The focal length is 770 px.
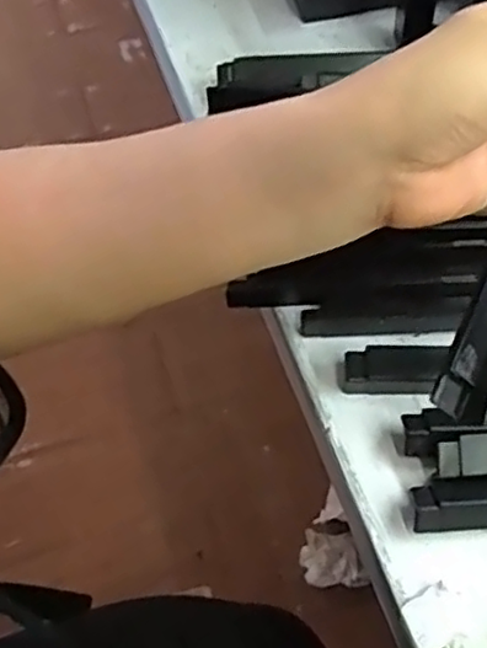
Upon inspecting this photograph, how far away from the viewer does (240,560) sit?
105.1 centimetres

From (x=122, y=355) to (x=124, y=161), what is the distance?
92.8 centimetres

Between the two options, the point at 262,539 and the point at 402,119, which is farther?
the point at 262,539

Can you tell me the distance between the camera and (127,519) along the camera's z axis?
109.9 cm

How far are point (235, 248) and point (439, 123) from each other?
9.2 cm

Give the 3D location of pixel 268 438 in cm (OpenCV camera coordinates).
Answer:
(4.1, 17.4, 113.5)

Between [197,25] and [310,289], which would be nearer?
[310,289]

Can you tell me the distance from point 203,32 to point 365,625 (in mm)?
764

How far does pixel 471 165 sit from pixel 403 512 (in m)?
0.148

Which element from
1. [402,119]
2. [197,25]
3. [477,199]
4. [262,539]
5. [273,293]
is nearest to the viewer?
[402,119]

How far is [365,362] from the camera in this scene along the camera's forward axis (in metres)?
0.351

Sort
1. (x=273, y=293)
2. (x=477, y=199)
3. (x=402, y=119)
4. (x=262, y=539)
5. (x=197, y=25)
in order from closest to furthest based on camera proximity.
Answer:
(x=402, y=119) < (x=477, y=199) < (x=273, y=293) < (x=197, y=25) < (x=262, y=539)

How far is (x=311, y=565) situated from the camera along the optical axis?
1032 millimetres

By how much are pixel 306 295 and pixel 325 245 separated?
0.084m

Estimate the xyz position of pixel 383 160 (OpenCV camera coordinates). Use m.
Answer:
(0.049, -0.055, 0.266)

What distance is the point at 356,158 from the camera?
26.6 centimetres

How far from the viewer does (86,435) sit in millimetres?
1154

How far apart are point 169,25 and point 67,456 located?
0.762m

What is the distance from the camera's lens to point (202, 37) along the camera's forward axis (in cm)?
50.1

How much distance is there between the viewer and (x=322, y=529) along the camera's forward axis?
3.435 ft

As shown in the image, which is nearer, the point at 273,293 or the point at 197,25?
the point at 273,293

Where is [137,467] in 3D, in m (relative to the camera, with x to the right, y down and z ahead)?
(-0.151, 0.214, 1.128)

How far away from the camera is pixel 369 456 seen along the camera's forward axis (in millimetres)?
340
